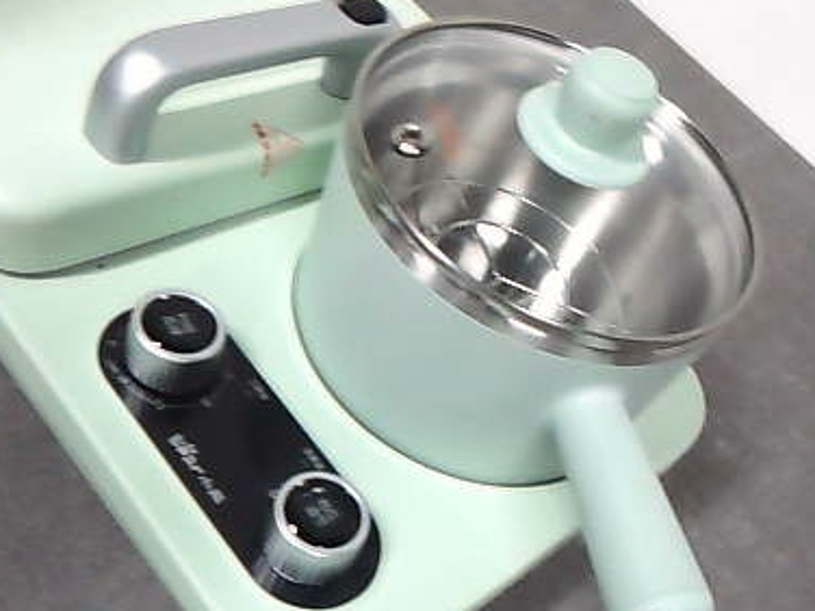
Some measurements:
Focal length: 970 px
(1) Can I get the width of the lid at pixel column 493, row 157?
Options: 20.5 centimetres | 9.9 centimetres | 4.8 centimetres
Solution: 9.9 centimetres
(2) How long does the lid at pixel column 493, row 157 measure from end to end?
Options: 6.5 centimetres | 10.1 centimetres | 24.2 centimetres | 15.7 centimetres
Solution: 15.7 centimetres
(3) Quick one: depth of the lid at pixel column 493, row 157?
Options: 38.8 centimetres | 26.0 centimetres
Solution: 38.8 centimetres
